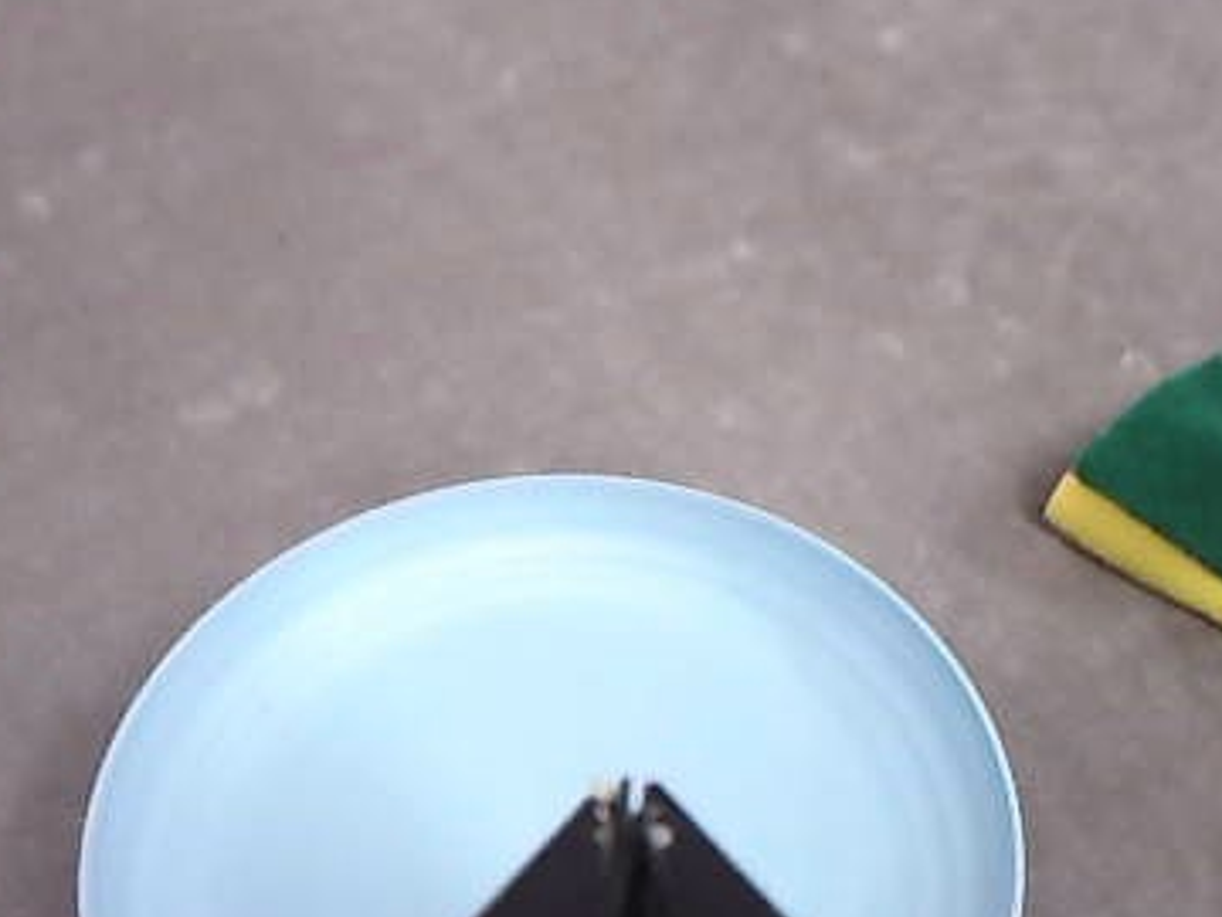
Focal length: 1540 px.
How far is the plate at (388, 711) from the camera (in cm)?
34.1
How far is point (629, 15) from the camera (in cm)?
64.5
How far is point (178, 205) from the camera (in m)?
0.54
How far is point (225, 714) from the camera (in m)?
0.37
